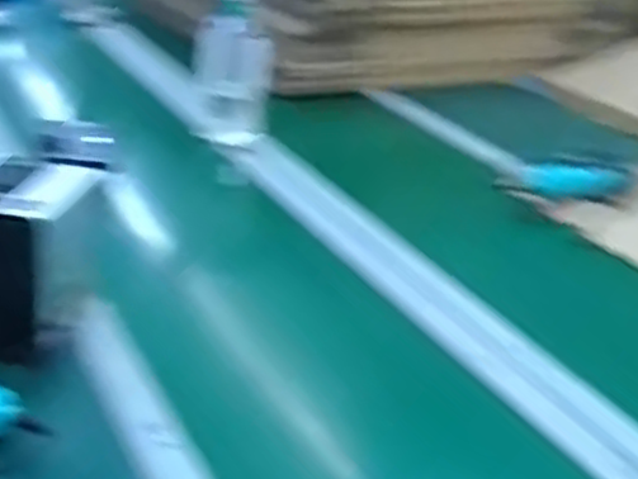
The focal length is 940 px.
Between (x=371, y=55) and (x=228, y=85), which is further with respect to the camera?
(x=371, y=55)

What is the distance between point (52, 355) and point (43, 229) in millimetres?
111

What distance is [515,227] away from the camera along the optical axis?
1.275m

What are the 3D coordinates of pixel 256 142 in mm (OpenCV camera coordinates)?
(-92, -145, 1395)

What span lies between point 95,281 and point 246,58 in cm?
55.6

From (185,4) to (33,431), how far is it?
1.418 metres

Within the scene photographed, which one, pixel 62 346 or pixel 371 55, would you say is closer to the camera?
pixel 62 346

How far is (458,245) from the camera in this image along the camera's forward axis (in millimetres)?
1288

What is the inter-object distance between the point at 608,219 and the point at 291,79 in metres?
0.553

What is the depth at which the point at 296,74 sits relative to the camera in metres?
1.533

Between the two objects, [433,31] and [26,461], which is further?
[433,31]

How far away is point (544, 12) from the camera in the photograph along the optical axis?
5.709 ft

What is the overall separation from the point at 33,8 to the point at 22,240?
5.044ft

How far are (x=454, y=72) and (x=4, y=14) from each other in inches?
39.89

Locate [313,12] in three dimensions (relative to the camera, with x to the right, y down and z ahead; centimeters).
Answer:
(-0.8, -36.6, 150.0)

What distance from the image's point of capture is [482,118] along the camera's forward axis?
166.1 cm

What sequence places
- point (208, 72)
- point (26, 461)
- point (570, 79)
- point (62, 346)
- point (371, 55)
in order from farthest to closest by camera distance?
point (570, 79)
point (371, 55)
point (208, 72)
point (62, 346)
point (26, 461)

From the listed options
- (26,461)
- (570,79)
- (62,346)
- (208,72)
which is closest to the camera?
(26,461)

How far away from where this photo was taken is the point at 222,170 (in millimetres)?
1439

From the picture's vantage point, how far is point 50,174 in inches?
33.45

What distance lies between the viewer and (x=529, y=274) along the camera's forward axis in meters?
1.238

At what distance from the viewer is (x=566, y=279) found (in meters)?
1.215

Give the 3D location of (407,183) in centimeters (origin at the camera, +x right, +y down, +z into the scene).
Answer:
(12.4, -8.1, 134.9)
